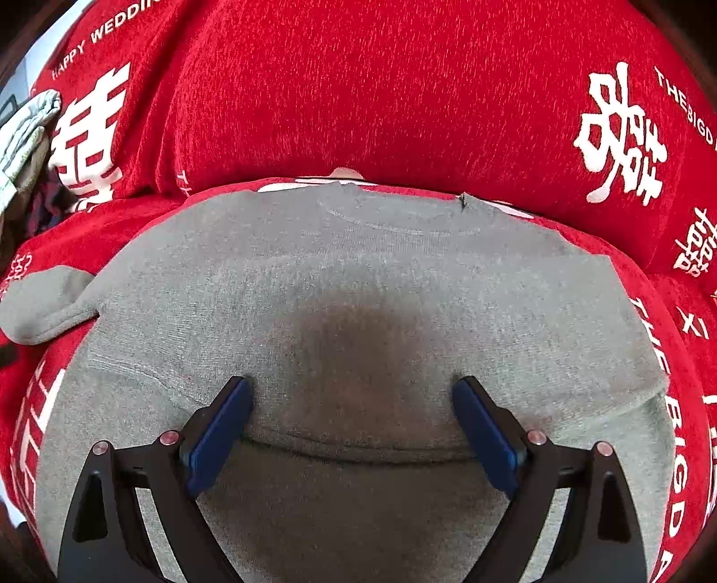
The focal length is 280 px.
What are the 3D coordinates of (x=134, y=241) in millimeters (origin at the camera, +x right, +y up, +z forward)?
(-232, 69, 220)

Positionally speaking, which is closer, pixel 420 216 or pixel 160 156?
pixel 420 216

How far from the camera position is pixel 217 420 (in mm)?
79

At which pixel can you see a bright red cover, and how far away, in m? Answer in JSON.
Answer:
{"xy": [359, 90], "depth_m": 0.202}

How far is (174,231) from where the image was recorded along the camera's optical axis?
0.685 ft

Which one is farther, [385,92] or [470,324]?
[385,92]

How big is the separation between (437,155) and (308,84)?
149mm

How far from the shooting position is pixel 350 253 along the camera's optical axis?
182 mm

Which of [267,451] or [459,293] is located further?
[459,293]

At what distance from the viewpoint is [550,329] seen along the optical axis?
0.14m

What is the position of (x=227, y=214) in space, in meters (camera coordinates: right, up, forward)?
(-0.113, 0.084, 0.223)

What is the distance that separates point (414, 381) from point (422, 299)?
0.05 m

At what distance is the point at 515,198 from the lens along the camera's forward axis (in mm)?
261

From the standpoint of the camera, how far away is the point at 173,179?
326mm

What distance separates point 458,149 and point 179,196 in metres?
0.41

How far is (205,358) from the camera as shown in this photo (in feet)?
0.40

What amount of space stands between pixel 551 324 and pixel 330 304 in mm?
139

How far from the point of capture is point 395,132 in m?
0.23

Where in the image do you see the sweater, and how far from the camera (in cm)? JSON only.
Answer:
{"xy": [359, 278], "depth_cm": 16.4}
